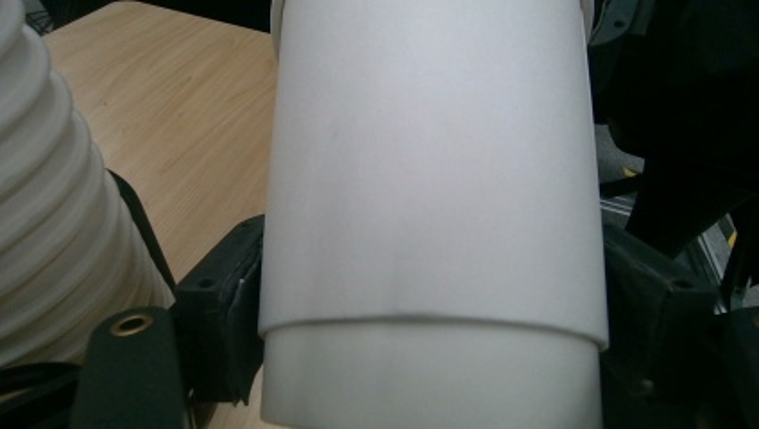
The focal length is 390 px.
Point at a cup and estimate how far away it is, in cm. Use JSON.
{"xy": [428, 179], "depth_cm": 6.1}
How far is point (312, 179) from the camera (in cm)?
6.7
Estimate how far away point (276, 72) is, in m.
0.452
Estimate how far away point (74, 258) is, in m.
0.109
